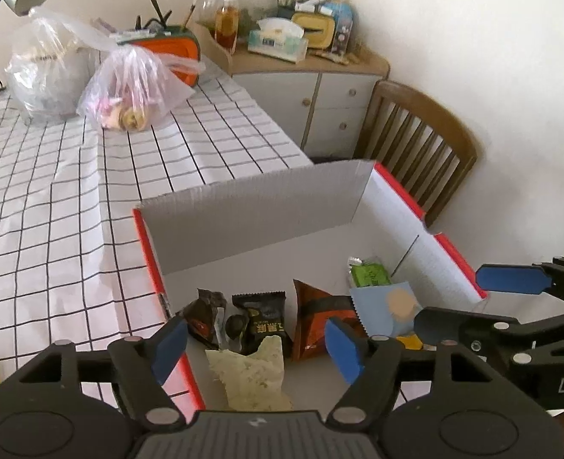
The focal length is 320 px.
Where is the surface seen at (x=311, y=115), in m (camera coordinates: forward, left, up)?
(0.974, -0.099, 0.366)

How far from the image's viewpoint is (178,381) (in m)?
0.259

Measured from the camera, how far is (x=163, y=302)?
20.7 cm

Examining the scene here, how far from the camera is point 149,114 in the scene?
0.509 metres

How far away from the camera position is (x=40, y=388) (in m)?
0.054

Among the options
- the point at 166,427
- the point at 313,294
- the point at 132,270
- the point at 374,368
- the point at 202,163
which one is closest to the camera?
the point at 166,427

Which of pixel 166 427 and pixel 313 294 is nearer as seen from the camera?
pixel 166 427

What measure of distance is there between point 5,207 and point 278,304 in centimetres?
43.1

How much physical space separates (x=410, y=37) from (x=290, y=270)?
0.953m

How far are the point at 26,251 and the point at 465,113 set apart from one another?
1075mm

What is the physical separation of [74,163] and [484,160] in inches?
39.53

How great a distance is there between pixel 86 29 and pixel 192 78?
9.91 inches

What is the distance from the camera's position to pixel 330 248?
40.3 centimetres

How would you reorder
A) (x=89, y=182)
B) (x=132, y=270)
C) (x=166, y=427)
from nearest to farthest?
1. (x=166, y=427)
2. (x=132, y=270)
3. (x=89, y=182)

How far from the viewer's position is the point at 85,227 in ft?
1.155

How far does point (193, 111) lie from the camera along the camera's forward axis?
595 millimetres

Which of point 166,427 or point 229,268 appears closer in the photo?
point 166,427

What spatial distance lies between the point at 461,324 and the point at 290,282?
25.1cm

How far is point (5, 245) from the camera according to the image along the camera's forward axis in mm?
306

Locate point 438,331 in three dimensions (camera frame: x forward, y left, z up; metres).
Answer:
(0.128, -0.073, -0.046)

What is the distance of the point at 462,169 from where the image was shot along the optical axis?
2.558ft

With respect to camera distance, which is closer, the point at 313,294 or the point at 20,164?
the point at 313,294

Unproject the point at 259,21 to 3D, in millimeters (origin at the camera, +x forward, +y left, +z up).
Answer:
(813, 54, 633)
